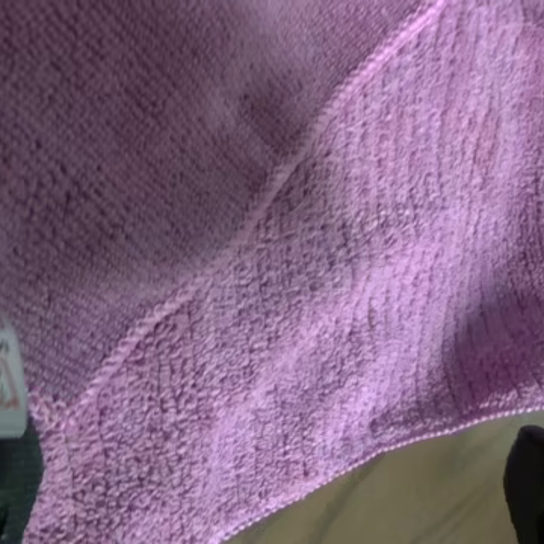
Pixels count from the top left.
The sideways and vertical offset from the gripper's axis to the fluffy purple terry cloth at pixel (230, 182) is 0.9 centimetres left and 4.0 centimetres up.
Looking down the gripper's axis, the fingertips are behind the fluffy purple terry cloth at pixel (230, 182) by 4.5 centimetres.
